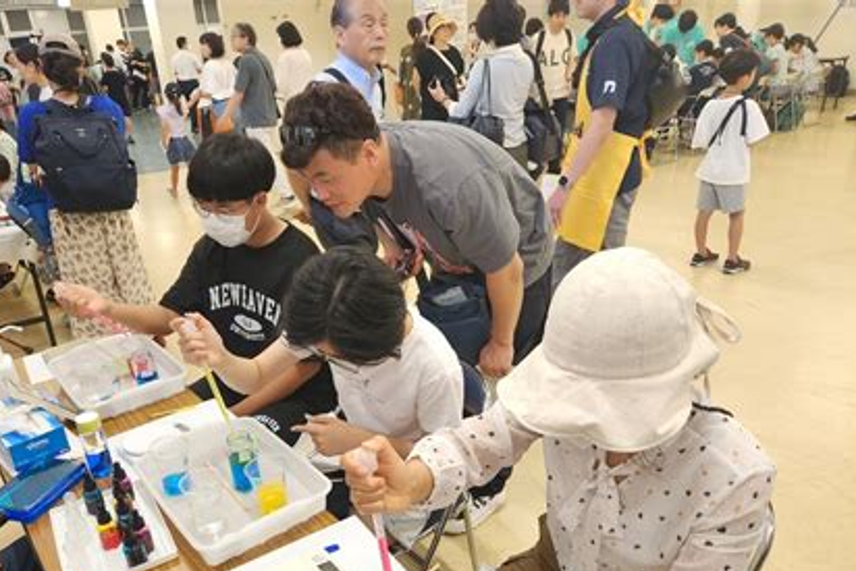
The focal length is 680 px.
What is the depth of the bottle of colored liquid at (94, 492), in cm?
141.2
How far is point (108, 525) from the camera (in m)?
1.33
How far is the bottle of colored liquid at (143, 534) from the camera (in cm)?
129.6
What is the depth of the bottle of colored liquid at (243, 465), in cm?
146.2
